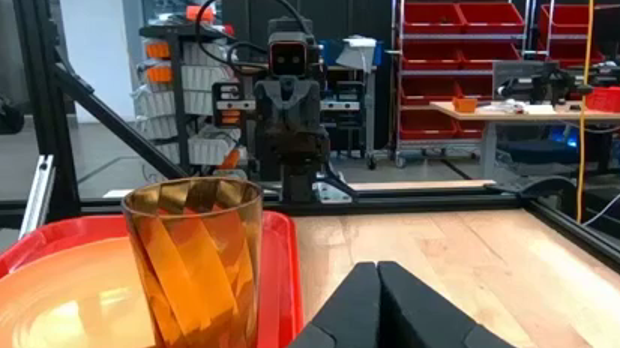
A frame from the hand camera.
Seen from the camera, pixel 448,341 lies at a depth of 66 millimeters.
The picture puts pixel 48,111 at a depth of 686 millimeters.
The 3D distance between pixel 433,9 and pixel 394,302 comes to 4342 millimeters.
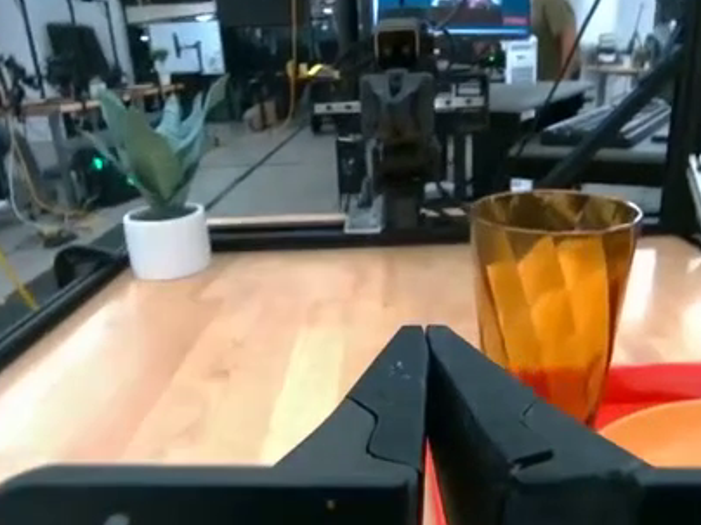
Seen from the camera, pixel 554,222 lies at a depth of 323 millimeters.
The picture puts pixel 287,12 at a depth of 5039 millimeters.
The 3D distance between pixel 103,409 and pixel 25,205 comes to 4321 millimeters.
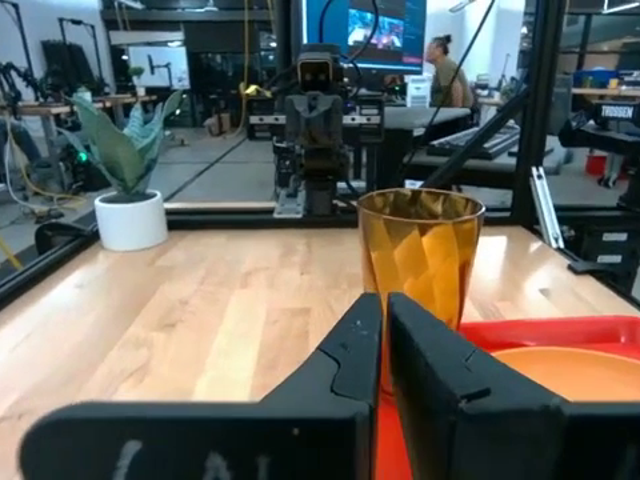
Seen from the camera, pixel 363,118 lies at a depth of 564 millimeters.
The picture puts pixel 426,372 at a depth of 70 millimeters.
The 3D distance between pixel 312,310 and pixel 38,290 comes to 345 millimeters.
